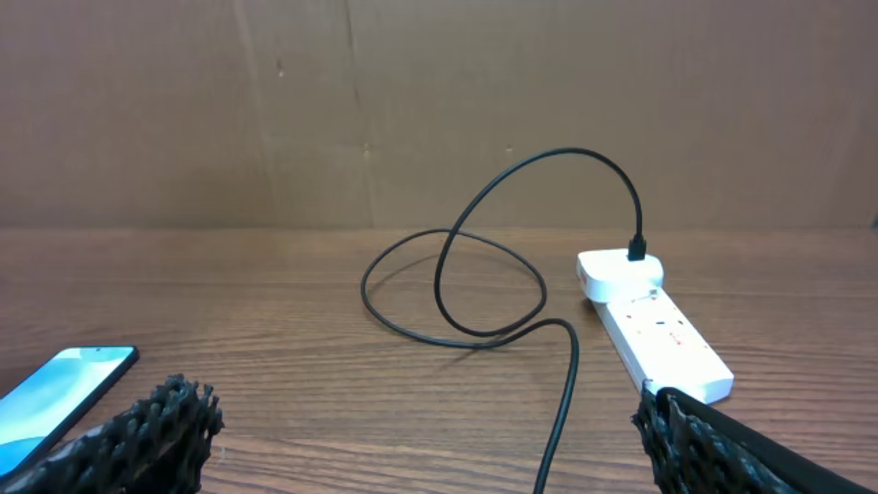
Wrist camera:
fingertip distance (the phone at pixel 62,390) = 411 millimeters.
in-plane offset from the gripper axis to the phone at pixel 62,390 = Left: 305 millimeters / down: 185 millimeters.
